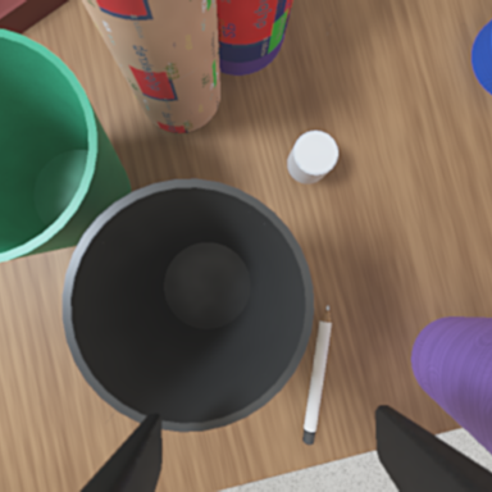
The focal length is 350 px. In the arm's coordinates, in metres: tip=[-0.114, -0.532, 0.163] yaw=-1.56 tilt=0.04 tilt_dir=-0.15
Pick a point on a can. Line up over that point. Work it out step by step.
Can: pixel (165, 57)
Going straight down, the gripper lands at: (247, 343)
Error right in the picture ≈ -0.035 m
Error up in the picture ≈ 0.138 m
Picture right, in the arm's axes = (cos(yaw), sin(yaw)) = (cos(-1.56), sin(-1.56)) = (0.011, -1.000)
Picture up, in the arm's axes = (-sin(yaw), cos(yaw)) = (1.000, 0.011)
Move = error right × picture right + error up × picture up = -0.035 × (0.011, -1.000) + 0.138 × (1.000, 0.011) = (0.138, 0.037) m
Target = tip + move = (-0.114, -0.532) + (0.138, 0.037) = (0.024, -0.495) m
Distance to move = √(0.138² + 0.037²) = 0.143 m
Already lined up (within 0.02 m)? 0.143 ≥ 0.02, so no
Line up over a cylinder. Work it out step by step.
Cylinder: pixel (313, 156)
Going straight down, the gripper lands at: (247, 343)
Error right in the picture ≈ 0.041 m
Error up in the picture ≈ 0.114 m
Picture right, in the arm's axes = (cos(yaw), sin(yaw)) = (cos(-1.56), sin(-1.56)) = (0.011, -1.000)
Picture up, in the arm's axes = (-sin(yaw), cos(yaw)) = (1.000, 0.011)
Move = error right × picture right + error up × picture up = 0.041 × (0.011, -1.000) + 0.114 × (1.000, 0.011) = (0.114, -0.040) m
Target = tip + move = (-0.114, -0.532) + (0.114, -0.040) = (0.000, -0.572) m
Distance to move = √(0.114² + (-0.040)²) = 0.121 m
Already lined up (within 0.02 m)? 0.121 ≥ 0.02, so no
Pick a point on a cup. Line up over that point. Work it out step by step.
Cup: pixel (187, 305)
Going straight down, the gripper lands at: (247, 343)
Error right in the picture ≈ -0.038 m
Error up in the picture ≈ 0.025 m
Picture right, in the arm's axes = (cos(yaw), sin(yaw)) = (cos(-1.56), sin(-1.56)) = (0.011, -1.000)
Picture up, in the arm's axes = (-sin(yaw), cos(yaw)) = (1.000, 0.011)
Move = error right × picture right + error up × picture up = -0.038 × (0.011, -1.000) + 0.025 × (1.000, 0.011) = (0.025, 0.038) m
Target = tip + move = (-0.114, -0.532) + (0.025, 0.038) = (-0.089, -0.494) m
Distance to move = √(0.025² + 0.038²) = 0.045 m
Already lined up (within 0.02 m)? 0.045 ≥ 0.02, so no
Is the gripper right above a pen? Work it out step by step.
Pen: pixel (317, 378)
Going straight down, the gripper lands at: (247, 343)
Error right in the picture ≈ 0.043 m
Error up in the picture ≈ -0.021 m
Picture right, in the arm's axes = (cos(yaw), sin(yaw)) = (cos(-1.56), sin(-1.56)) = (0.011, -1.000)
Picture up, in the arm's axes = (-sin(yaw), cos(yaw)) = (1.000, 0.011)
Move = error right × picture right + error up × picture up = 0.043 × (0.011, -1.000) + (-0.021) × (1.000, 0.011) = (-0.021, -0.043) m
Target = tip + move = (-0.114, -0.532) + (-0.021, -0.043) = (-0.135, -0.575) m
Distance to move = √((-0.021)² + (-0.043)²) = 0.048 m
Lined up (within 0.02 m)? 0.048 ≥ 0.02, so no
